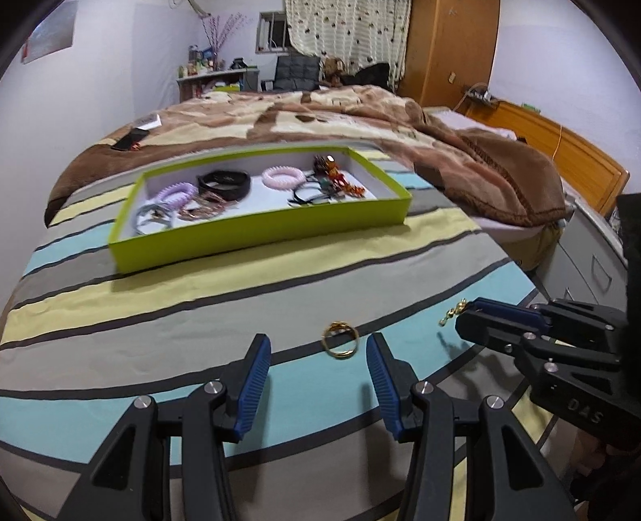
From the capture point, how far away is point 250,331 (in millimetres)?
143

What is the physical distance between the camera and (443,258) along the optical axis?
21.5 centimetres

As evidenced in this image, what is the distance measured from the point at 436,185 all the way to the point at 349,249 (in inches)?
18.31

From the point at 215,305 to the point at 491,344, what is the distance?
172mm

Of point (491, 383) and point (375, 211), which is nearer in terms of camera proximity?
point (491, 383)

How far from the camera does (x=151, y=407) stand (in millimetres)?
58

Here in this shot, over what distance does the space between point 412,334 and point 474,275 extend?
0.104m

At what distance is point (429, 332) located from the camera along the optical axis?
15.6 cm

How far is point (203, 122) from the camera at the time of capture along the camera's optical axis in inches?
27.87

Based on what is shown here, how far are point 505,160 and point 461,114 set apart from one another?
123.7 cm

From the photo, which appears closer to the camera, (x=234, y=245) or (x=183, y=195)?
(x=234, y=245)

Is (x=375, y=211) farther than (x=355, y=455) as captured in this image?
Yes

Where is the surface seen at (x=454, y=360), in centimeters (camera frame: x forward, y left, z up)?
(14.0, -9.1, -6.6)

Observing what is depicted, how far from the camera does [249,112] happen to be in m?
0.813

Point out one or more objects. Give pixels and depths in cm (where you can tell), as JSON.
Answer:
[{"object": "green tray", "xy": [264, 236], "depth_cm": 19.5}, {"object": "gold ring", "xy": [340, 340]}]

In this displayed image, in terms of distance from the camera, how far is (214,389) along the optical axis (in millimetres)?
72

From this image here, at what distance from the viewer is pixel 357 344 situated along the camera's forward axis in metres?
0.146

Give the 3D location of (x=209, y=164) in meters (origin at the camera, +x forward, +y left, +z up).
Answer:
(0.270, 0.136, 0.120)
